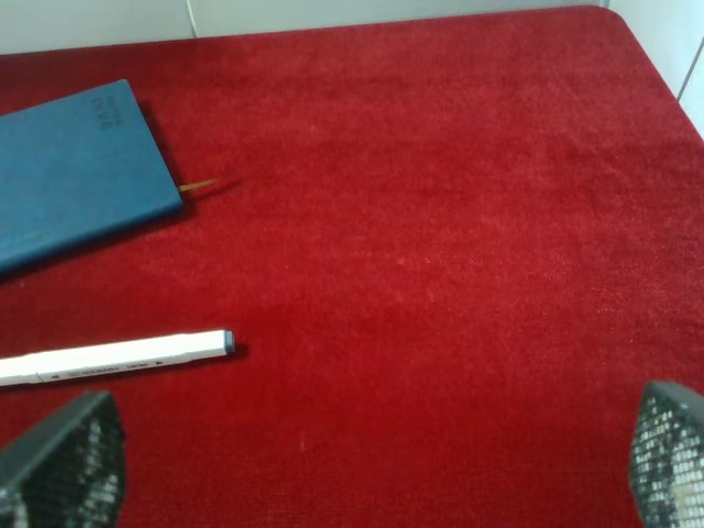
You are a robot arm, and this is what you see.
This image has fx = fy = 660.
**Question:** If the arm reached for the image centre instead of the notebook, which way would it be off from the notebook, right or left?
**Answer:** Right.

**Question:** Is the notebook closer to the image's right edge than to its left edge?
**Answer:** No.

